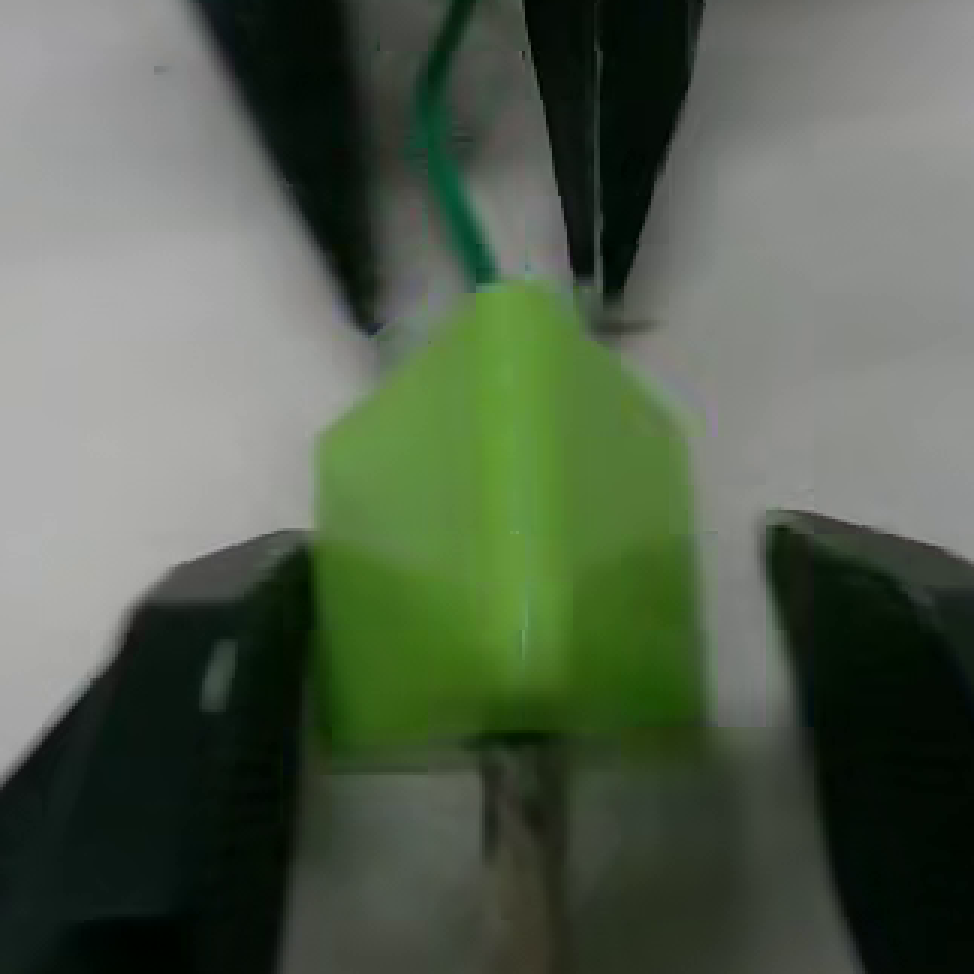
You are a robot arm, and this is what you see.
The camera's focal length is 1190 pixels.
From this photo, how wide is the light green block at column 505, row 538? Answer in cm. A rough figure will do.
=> Best guess: 3 cm.
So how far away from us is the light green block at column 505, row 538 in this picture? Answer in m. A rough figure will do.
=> Its depth is about 0.08 m.
